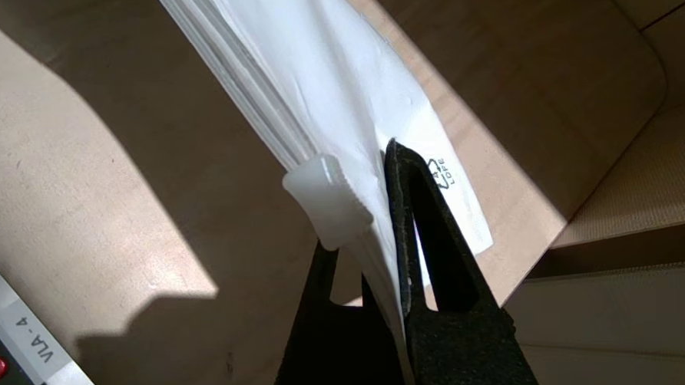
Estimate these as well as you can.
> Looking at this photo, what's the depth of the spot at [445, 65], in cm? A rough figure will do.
26
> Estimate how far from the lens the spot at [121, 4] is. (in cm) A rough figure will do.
22
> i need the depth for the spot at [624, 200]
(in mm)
240
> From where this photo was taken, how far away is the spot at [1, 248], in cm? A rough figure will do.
19
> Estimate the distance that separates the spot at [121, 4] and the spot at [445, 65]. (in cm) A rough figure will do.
16
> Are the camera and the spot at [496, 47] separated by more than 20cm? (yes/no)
Yes.
